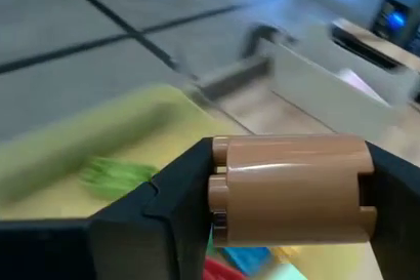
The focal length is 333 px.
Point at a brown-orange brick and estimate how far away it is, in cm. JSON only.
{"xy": [291, 190], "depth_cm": 9.0}
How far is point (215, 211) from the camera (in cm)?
8.9
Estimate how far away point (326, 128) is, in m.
0.472
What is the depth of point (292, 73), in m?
0.474
